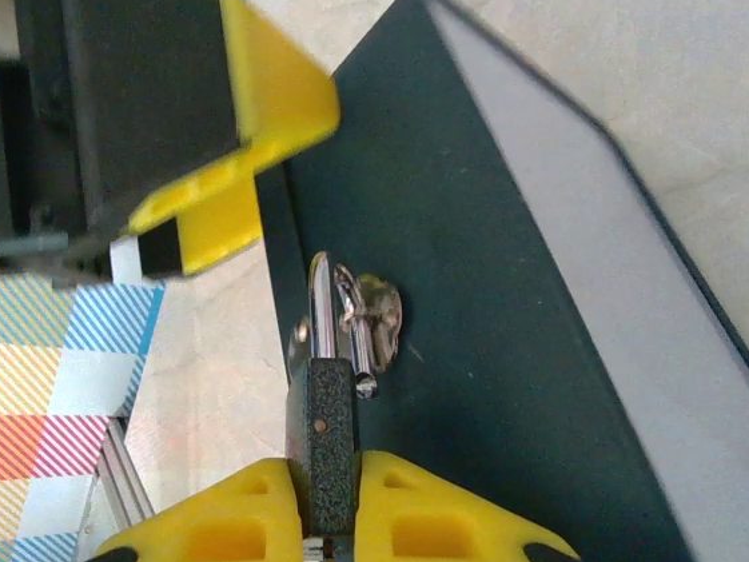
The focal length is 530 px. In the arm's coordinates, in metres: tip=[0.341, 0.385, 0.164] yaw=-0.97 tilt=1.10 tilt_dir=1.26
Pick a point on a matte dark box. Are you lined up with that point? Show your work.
Matte dark box: at (498, 369)
Spot straight below the gripper: (655, 472)
Offset right in the image ~ 0.024 m, after correcting for the viewing angle (in raw pixels, the point is left of the landing spot)
Offset up in the image ~ 0.020 m
Image right, in the arm's axes = (cos(yaw), sin(yaw)) = (cos(-0.97), sin(-0.97)) = (0.565, -0.825)
Image up, in the arm's axes = (-sin(yaw), cos(yaw)) = (0.825, 0.565)
Move = offset right * image right + offset up * image up = 0.024 * (0.565, -0.825) + 0.020 * (0.825, 0.565) = (0.030, -0.008) m
Target = tip + move = (0.341, 0.385) + (0.030, -0.008) = (0.371, 0.377) m
Length of the move = sqrt(0.030**2 + (-0.008)**2) = 0.031 m
Lined up (within 0.02 m)? 0.031 >= 0.02, so no
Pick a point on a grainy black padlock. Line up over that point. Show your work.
Grainy black padlock: at (325, 409)
Spot straight below the gripper: (655, 472)
Offset right in the image ~ 0.011 m, after correcting for the viewing angle (in raw pixels, the point is left of the landing spot)
Offset up in the image ~ 0.013 m
Image right, in the arm's axes = (cos(yaw), sin(yaw)) = (cos(-0.97), sin(-0.97)) = (0.565, -0.825)
Image up, in the arm's axes = (-sin(yaw), cos(yaw)) = (0.825, 0.565)
Move = offset right * image right + offset up * image up = 0.011 * (0.565, -0.825) + 0.013 * (0.825, 0.565) = (0.017, -0.002) m
Target = tip + move = (0.341, 0.385) + (0.017, -0.002) = (0.358, 0.383) m
Length of the move = sqrt(0.017**2 + (-0.002)**2) = 0.017 m
Lined up before moving (within 0.02 m)? 0.017 < 0.02, so yes
